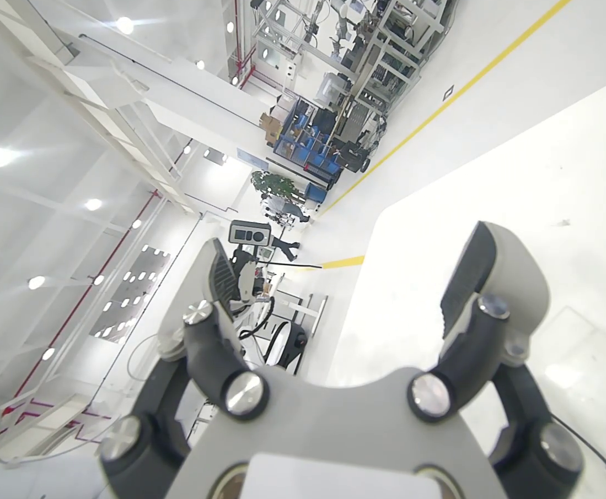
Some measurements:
Please report the distance between the lens and the spot at (121, 320). (in meters) Answer: roughly 6.7 metres
Is the spot at (432, 214) nearer to the point the photo was taken from than the spot at (445, 13)? Reply YES or NO. Answer: YES
How far away from the viewer does the spot at (398, 75) sit, in meters? Answer: roughly 3.0 metres
The spot at (121, 320) to the spot at (444, 124), how far, in meters? Answer: roughly 7.7 metres
How far apart are the spot at (398, 75) and the spot at (445, 13) in real space, point to point, in meters? Answer: roughly 1.0 metres
Give me the range from the camera to the spot at (130, 94). (in meters) Answer: roughly 4.7 metres
Does the spot at (444, 124) appear closer to the camera than the spot at (533, 240) in this picture? Reply YES or NO. Answer: NO
what's the real distance the spot at (533, 240) to the spot at (432, 214)
(in meters) Answer: roughly 0.2 metres
